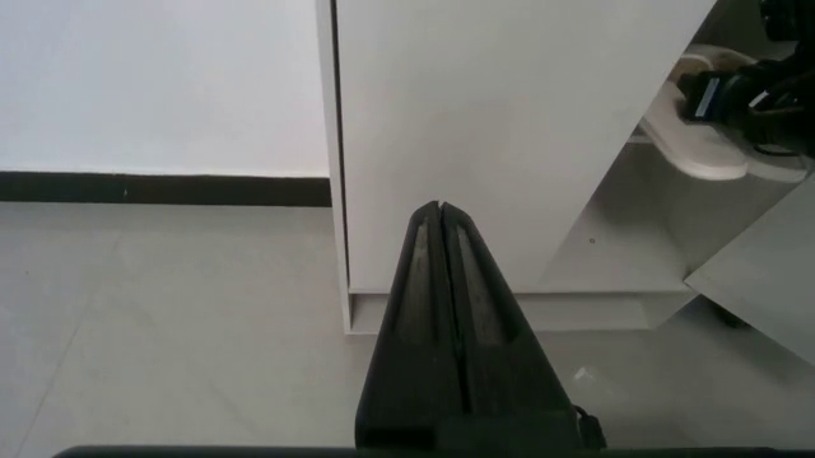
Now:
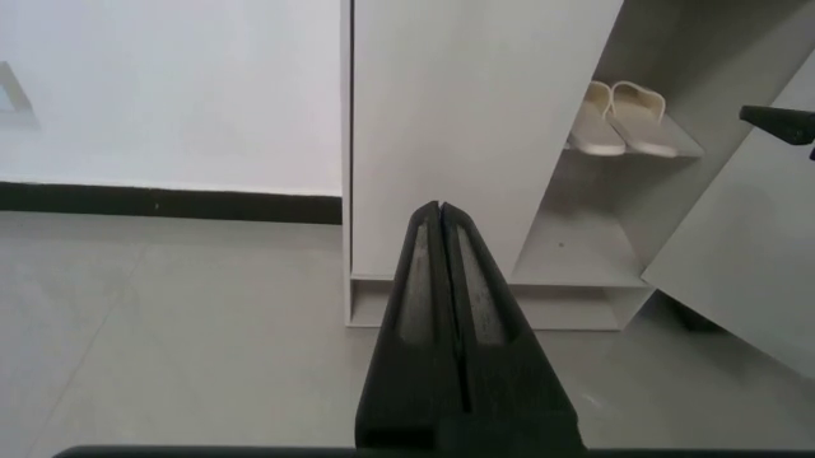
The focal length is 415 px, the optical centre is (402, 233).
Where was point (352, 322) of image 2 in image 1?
[352, 330]
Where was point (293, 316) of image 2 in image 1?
[285, 321]
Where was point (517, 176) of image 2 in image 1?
[554, 182]
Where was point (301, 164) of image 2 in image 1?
[287, 143]
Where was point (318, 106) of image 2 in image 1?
[303, 74]
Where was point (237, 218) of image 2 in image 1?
[219, 203]
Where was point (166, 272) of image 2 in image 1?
[140, 272]
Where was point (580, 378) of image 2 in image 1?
[606, 389]
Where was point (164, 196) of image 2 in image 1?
[133, 181]
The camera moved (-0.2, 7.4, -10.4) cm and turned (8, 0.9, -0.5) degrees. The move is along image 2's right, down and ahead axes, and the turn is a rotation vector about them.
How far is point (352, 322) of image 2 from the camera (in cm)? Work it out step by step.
Same point in image 1: (352, 330)
Lens distortion: small
Corrected for the turn = (352, 330) rotated by (-8, -0.9, 0.5) degrees = (342, 393)
Parallax in y = 393 - 322 = 71 px
Pixels from centre = 393 - 233 = 160 px
Depth = (focal length * move down - pixels from centre * move ahead) / parallax = (415 * 7.4 - 160 * (-10.4)) / 71 = (3071 - (-1664)) / 71 = 4735 / 71 = 66.7 cm
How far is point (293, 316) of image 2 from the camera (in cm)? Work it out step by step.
Same point in image 1: (285, 321)
Lens distortion: small
Corrected for the turn = (285, 321) rotated by (-8, -0.9, 0.5) degrees = (272, 383)
Parallax in y = 383 - 316 = 67 px
Pixels from centre = 383 - 233 = 150 px
Depth = (focal length * move down - pixels from centre * move ahead) / parallax = (415 * 7.4 - 150 * (-10.4)) / 67 = (3071 - (-1560)) / 67 = 4631 / 67 = 69.1 cm
